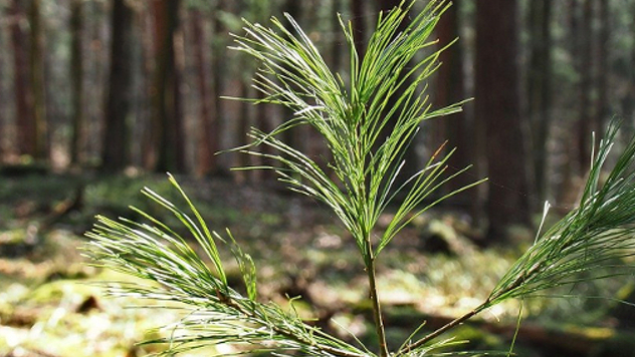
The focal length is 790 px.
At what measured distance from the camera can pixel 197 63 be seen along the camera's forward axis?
25.7 meters

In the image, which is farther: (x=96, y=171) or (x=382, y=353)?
(x=96, y=171)

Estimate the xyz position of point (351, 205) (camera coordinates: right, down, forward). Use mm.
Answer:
(61, 48, 1415)

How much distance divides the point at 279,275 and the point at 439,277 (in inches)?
111

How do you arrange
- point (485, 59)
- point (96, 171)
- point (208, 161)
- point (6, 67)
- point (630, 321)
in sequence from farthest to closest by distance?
point (6, 67)
point (208, 161)
point (96, 171)
point (485, 59)
point (630, 321)

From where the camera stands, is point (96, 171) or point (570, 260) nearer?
point (570, 260)

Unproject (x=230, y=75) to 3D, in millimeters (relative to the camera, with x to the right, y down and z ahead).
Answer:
(-3378, -4034, 31153)

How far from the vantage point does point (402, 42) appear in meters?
1.37

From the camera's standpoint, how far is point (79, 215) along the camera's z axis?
1053cm

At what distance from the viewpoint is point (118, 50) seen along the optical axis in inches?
540

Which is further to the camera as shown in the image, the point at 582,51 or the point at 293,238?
the point at 582,51

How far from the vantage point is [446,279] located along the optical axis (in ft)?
30.6

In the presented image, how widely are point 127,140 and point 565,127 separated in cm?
2150

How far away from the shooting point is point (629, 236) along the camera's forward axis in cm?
135

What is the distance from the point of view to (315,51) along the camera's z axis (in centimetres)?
136

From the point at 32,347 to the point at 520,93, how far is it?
841 centimetres

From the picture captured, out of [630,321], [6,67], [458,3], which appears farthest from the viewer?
[6,67]

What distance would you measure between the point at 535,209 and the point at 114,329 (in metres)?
10.9

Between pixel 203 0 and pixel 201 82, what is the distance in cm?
507

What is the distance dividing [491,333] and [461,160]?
10634 mm

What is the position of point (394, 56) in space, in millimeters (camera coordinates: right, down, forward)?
(135, -214, 1369)

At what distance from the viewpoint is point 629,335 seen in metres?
5.93

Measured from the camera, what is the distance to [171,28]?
15189mm
